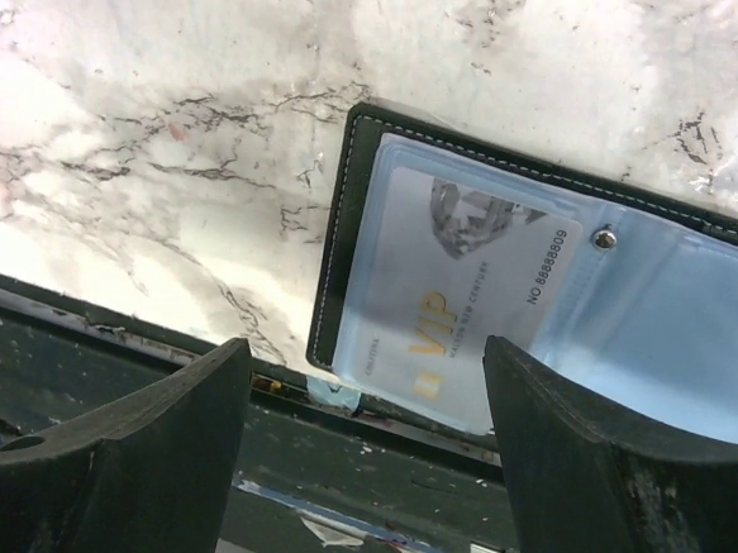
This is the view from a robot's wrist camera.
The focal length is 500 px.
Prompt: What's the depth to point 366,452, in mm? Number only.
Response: 224

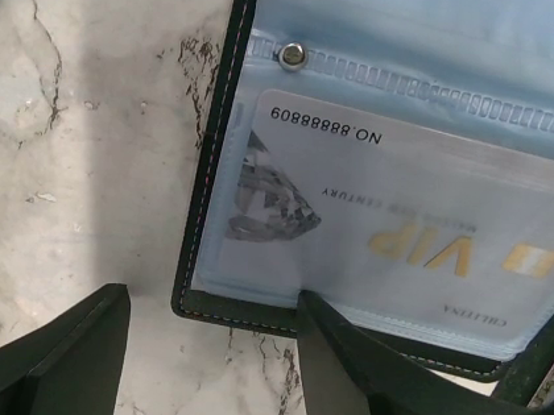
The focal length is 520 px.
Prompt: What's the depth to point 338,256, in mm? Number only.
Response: 137

